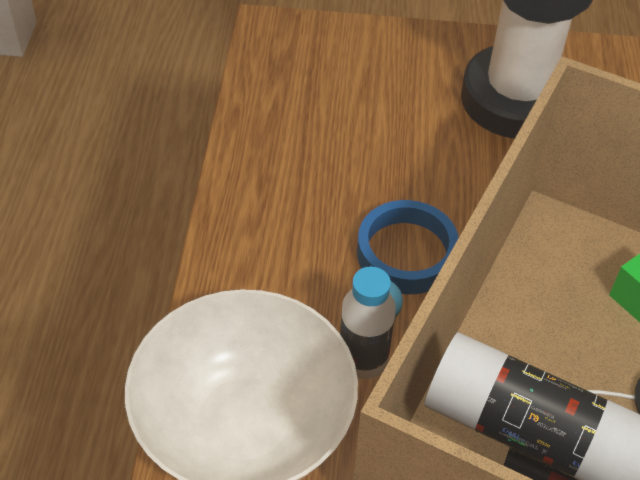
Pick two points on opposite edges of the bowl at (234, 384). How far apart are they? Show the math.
Real size ≈ 18.4 cm
Opposite edges: (126, 384), (357, 384)
Apparent size = 357 - 126 = 231 px
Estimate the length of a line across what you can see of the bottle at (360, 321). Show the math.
Real size ≈ 4.3 cm
Opposite edges: (341, 320), (393, 325)
Apparent size = √((393 - 341)² + (325 - 320)²) = 52 px
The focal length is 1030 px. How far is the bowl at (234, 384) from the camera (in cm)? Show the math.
Depth = focal length × real size / apparent size = 1030 × 18.4 / 231 = 82.0 cm
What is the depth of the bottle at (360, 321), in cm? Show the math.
Depth = focal length × real size / apparent size = 1030 × 4.3 / 52 = 85.2 cm
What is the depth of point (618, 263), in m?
0.98
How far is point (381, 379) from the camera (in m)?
0.70
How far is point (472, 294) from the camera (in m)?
0.92
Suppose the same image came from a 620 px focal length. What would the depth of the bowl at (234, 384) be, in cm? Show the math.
Depth = focal length × real size / apparent size = 620 × 18.4 / 231 = 49.4 cm
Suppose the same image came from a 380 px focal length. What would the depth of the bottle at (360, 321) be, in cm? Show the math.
Depth = focal length × real size / apparent size = 380 × 4.3 / 52 = 31.4 cm
